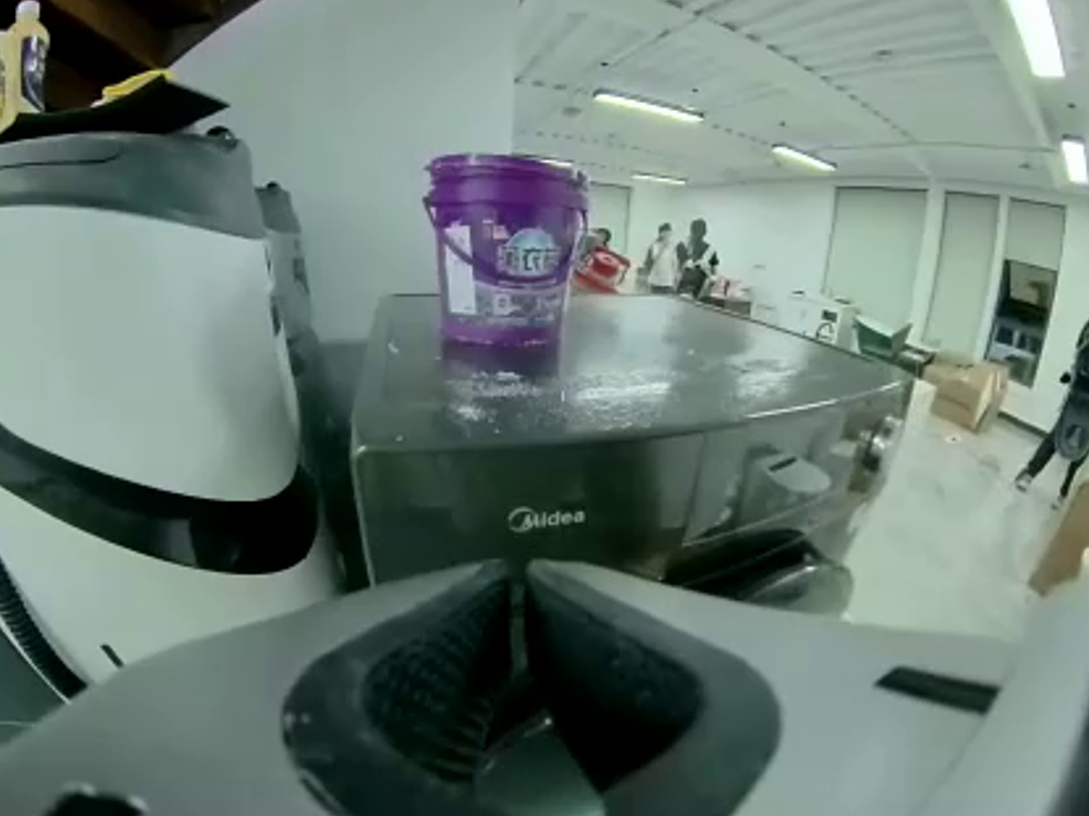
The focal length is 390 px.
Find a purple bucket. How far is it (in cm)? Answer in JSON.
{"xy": [505, 216], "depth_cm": 34.6}
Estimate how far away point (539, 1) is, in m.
2.11
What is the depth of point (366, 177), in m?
1.38
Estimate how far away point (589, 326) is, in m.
0.50
